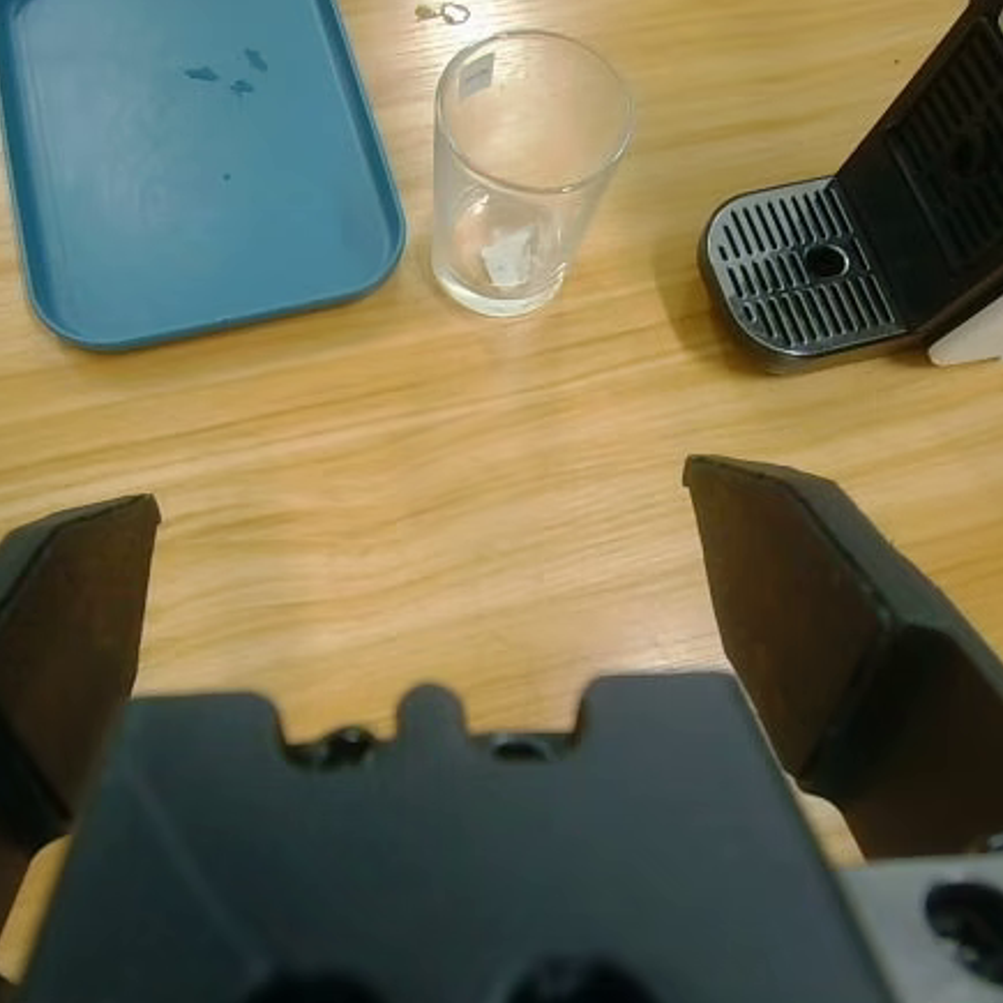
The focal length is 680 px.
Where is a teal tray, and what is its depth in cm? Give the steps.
Location: (190, 148)
Endpoints: (4, 162), (366, 100)
Size in the image = √((366 - 4)² + (162 - 100)²) = 367 px
Physical size ≈ 17.2 cm
Depth = focal length × physical size / size in the image = 680 × 17.2 / 367 = 31.9 cm
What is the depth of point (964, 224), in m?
0.259
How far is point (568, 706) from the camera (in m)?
0.278
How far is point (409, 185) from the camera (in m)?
0.333
